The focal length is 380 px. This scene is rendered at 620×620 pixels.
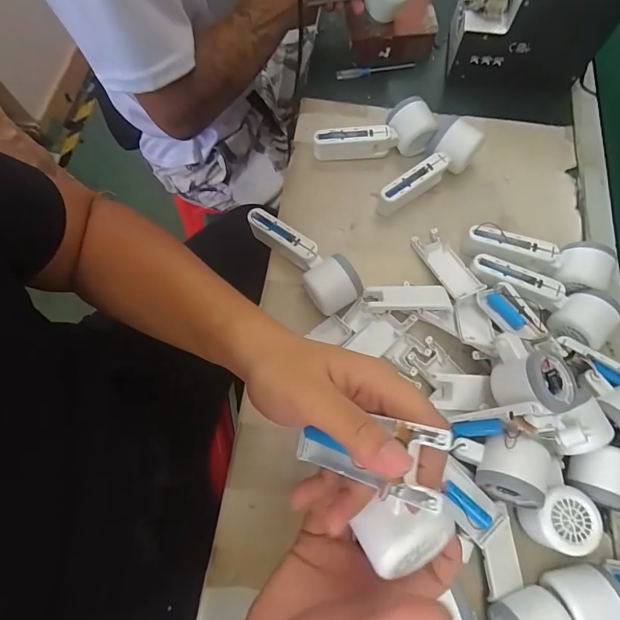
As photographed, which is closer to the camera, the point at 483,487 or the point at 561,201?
the point at 483,487

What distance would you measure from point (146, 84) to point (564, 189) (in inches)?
21.60

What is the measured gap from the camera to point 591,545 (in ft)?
1.126

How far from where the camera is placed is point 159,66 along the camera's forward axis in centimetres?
42.8

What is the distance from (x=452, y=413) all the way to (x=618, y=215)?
1.281ft

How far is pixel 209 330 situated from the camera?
273 mm

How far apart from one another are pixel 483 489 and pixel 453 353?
0.489ft

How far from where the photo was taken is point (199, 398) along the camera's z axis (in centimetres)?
44.1

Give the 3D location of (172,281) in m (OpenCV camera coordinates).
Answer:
(-0.112, -0.024, 0.309)

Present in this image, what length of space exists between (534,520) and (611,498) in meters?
0.074

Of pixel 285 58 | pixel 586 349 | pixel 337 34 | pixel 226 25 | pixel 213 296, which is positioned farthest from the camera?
pixel 285 58

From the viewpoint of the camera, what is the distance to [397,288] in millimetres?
463

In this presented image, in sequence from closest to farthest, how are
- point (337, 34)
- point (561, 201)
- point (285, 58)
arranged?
point (561, 201) < point (337, 34) < point (285, 58)

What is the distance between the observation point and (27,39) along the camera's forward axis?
96.7 centimetres

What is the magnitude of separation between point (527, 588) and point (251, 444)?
0.975 feet

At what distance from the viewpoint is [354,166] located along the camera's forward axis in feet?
1.785

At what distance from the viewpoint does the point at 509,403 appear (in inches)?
14.01

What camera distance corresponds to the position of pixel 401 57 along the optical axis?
1.969 ft

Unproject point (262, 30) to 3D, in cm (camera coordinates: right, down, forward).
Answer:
(-6.0, -35.4, 48.1)

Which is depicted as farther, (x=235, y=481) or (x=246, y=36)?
(x=246, y=36)

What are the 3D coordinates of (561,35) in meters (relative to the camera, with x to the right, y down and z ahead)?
(0.331, -0.361, 0.499)

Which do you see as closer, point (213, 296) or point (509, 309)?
point (213, 296)

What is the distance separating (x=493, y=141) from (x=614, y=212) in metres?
0.194
